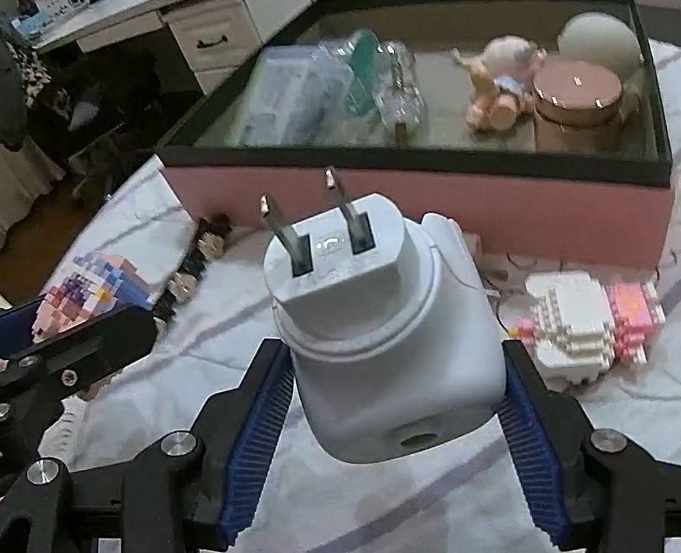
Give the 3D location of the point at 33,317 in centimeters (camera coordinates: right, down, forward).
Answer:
(-12.6, 2.0, 16.8)

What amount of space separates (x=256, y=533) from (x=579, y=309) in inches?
5.75

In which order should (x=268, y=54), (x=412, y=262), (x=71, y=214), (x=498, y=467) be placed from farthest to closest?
(x=71, y=214) > (x=268, y=54) > (x=498, y=467) > (x=412, y=262)

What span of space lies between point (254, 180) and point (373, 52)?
0.120 m

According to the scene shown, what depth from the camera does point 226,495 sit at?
72 millimetres

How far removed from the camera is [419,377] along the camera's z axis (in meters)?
0.091

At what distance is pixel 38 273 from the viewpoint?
1730 millimetres

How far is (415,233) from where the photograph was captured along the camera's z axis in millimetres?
95

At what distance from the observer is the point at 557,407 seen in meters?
0.086

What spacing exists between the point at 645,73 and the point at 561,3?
0.137m

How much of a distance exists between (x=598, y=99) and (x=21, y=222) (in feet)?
8.775

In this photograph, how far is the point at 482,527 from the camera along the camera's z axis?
0.466ft

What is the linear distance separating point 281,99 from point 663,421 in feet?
0.817

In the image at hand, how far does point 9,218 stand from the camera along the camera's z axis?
2.074 metres

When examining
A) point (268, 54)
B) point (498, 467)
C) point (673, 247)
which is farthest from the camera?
point (268, 54)

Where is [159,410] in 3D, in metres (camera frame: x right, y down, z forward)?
(-0.088, 0.065, 0.214)

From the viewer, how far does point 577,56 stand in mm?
211

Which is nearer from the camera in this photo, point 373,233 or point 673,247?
point 373,233

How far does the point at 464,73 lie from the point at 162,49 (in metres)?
2.150

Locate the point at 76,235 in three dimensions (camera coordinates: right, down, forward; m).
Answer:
(-1.120, -0.148, 1.808)

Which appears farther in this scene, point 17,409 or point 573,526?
point 17,409

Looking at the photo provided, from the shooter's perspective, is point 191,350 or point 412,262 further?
point 191,350

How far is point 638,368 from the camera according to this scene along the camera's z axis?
0.509 feet
